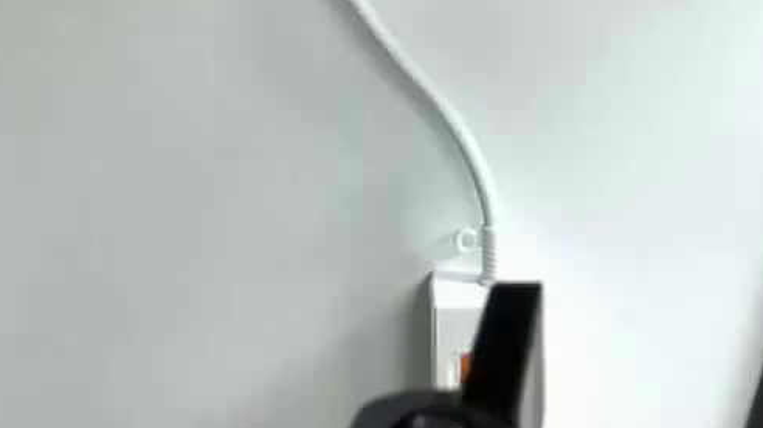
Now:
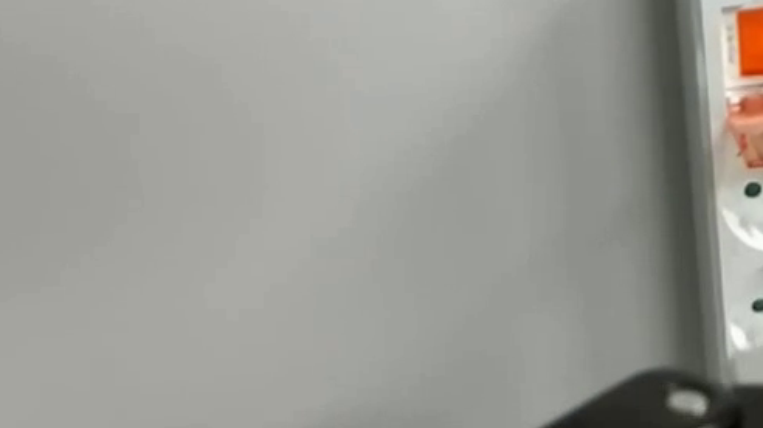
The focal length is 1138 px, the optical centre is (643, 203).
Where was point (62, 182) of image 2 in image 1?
[22, 399]
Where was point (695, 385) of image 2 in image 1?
on the gripper
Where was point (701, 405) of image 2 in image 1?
on the gripper
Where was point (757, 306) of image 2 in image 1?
out of view
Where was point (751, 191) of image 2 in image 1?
out of view
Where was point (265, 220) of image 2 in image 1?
out of view
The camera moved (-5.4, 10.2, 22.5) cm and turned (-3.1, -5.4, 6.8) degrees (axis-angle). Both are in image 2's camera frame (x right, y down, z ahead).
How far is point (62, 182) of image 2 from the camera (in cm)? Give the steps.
Match in image 1: (22, 399)
Lens distortion: small
Corrected for the turn = (22, 399) rotated by (3.1, 5.4, -6.8) degrees = (181, 391)
Shift in y = 391 − 182 = 209 px
Pixels from centre = 391 − 203 = 188 px
Depth = (focal length × move down − pixels from centre × move ahead) ÷ shift = (1138 × 10.2 − 188 × 22.5) ÷ 209 = (11607.6 − 4230) ÷ 209 = 7377.6 ÷ 209 = 35.3 cm
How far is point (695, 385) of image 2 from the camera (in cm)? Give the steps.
Match in image 1: it moves with the camera, so can't triangulate
Depth by eye ≈ 12.2 cm
